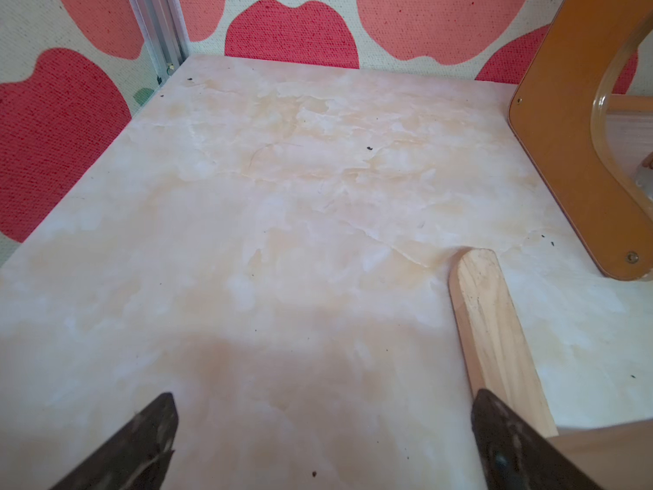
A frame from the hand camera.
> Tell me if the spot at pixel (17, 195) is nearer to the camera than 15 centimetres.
nope
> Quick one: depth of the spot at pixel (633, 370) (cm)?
16.1 centimetres
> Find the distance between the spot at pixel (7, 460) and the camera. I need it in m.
0.127 metres
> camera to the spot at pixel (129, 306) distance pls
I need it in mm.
170 millimetres
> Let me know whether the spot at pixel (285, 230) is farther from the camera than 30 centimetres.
nope
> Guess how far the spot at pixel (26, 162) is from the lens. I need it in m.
0.241 metres
